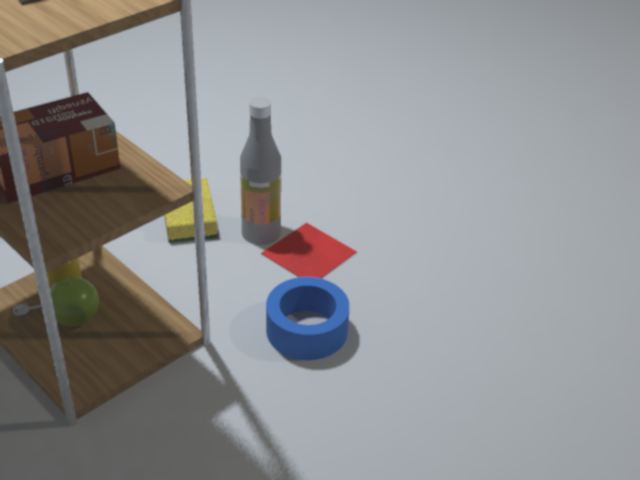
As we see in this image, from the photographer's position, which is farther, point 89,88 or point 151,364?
point 89,88

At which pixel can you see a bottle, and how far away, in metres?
(260, 178), 1.311 metres

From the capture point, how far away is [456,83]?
1789mm

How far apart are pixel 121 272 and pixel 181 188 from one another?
289 millimetres

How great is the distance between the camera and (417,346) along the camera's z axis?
1.237 m

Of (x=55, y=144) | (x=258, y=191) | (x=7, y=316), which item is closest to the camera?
(x=55, y=144)

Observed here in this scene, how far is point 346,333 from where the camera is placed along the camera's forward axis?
1232mm

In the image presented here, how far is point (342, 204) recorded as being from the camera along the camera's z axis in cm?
147.5

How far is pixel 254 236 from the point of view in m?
1.381

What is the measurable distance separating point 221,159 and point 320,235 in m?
0.261

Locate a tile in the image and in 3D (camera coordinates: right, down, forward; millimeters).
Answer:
(308, 252), at (-17, 19, 1376)

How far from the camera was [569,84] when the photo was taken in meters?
1.802

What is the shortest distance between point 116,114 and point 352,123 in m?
0.426

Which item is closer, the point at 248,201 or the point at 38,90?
the point at 248,201

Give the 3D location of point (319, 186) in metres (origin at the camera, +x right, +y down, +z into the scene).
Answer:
(-0.001, -0.088, 1.511)

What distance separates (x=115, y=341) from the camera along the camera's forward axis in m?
1.206

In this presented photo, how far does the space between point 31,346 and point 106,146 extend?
1.001 ft

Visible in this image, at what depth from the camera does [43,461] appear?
1.072 m

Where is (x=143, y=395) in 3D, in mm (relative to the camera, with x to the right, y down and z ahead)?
(-221, 195, 1154)
